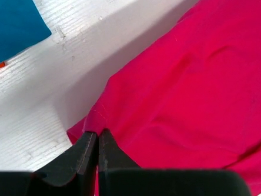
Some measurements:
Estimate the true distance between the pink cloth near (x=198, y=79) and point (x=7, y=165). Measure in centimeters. ~22.7 cm
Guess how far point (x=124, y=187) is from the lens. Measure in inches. Depth: 1.3 in.
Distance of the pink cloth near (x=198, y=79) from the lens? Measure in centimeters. Its depth is about 27.4 cm.
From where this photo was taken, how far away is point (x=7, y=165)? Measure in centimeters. Point (x=7, y=165) sits about 21.8 cm away.
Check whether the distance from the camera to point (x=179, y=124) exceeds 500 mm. no
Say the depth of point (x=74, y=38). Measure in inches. 8.6 in.
